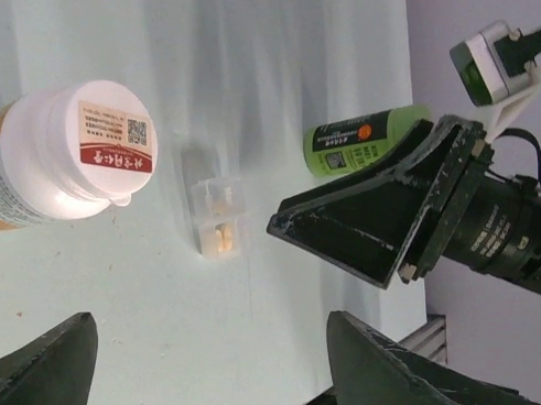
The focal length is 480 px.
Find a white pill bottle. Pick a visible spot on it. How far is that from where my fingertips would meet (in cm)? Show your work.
Where the fingertips would meet: pixel (210, 325), depth ≈ 14.9 cm
White pill bottle: pixel (55, 160), depth ≈ 15.3 cm
Forward = object depth - fingertip depth = 15.3 - 14.9 = 0.4 cm
Right of the fingertips ≈ -5.0 cm
Down from the fingertips ≈ -5.3 cm
Total distance = √(forward² + right² + down²) = √(0.4² + (-5.0)² + (-5.3)²) = 7.3 cm
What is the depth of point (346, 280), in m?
0.524
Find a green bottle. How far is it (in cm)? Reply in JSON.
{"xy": [347, 143], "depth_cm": 42.6}
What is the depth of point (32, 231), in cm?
24.9
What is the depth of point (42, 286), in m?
0.252
